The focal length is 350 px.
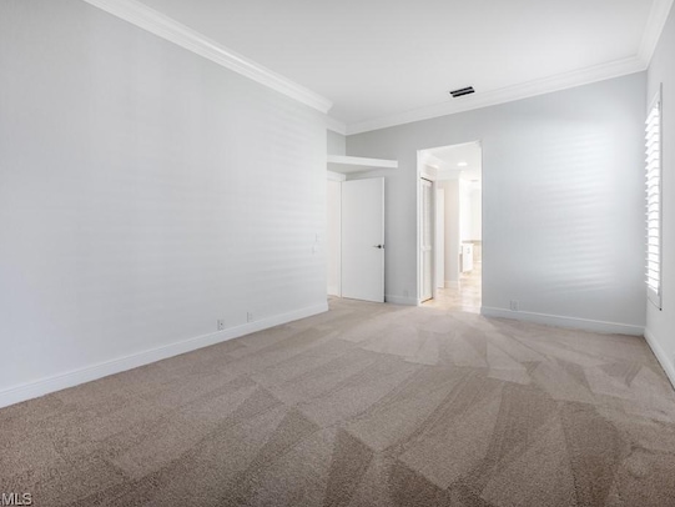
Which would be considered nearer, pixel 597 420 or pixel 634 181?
pixel 597 420

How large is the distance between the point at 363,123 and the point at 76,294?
476 cm

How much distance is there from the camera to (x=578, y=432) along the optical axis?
1991 mm

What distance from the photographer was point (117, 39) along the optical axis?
2924 millimetres

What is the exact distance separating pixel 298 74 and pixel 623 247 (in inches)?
168

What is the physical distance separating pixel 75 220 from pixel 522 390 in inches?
141

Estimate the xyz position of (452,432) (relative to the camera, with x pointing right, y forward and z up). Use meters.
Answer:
(0.67, 2.02, -1.03)

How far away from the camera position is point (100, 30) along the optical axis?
282 cm

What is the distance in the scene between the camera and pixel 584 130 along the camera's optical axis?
161 inches

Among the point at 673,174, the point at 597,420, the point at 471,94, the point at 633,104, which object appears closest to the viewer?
the point at 597,420

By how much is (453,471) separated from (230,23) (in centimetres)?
378

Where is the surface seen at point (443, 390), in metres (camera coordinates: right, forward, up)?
(0.79, 2.58, -1.01)

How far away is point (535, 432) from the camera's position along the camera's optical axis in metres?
2.00

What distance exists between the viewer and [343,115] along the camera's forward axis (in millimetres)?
5615

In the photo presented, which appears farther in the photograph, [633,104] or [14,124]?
[633,104]

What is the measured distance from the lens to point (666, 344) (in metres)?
2.85

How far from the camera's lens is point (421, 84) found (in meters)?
4.39

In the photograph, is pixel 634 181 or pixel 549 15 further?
pixel 634 181

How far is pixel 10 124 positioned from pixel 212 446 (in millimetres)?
2487

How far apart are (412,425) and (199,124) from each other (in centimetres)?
331

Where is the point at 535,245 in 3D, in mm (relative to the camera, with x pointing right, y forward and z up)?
(2576, 4467, 107)

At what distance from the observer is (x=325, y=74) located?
4.17 m

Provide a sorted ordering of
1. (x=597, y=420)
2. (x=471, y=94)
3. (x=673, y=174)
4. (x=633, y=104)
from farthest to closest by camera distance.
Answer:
(x=471, y=94)
(x=633, y=104)
(x=673, y=174)
(x=597, y=420)
